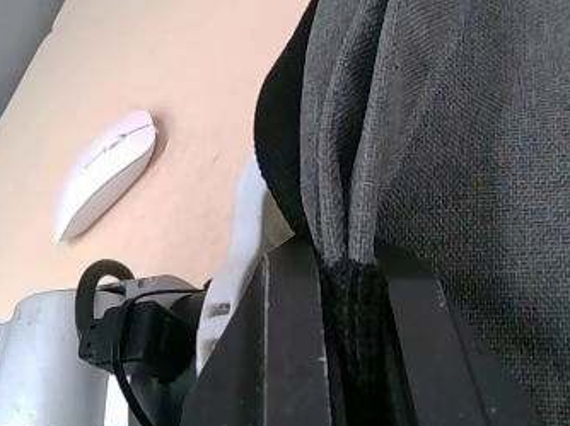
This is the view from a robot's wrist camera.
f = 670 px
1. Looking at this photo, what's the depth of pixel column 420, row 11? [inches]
4.0 inches
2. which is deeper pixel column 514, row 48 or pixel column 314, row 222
pixel column 514, row 48
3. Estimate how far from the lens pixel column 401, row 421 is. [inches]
2.6 inches
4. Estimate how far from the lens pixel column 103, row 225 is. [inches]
16.8 inches
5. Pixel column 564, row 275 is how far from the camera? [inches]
4.1 inches
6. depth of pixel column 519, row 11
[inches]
5.7 inches
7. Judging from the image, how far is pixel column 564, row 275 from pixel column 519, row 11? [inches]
2.6 inches
